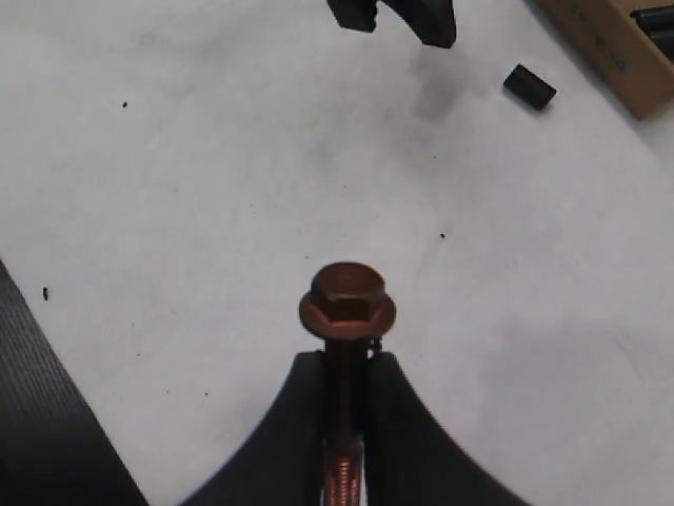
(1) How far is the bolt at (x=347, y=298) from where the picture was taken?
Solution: roughly 9.3cm
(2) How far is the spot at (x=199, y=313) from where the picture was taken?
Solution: roughly 34.0cm
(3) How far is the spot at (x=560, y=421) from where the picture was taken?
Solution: roughly 34.1cm
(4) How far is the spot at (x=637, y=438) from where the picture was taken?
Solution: roughly 34.2cm
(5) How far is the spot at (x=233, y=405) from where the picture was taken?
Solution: roughly 33.0cm
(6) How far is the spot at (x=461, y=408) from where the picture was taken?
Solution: roughly 33.9cm
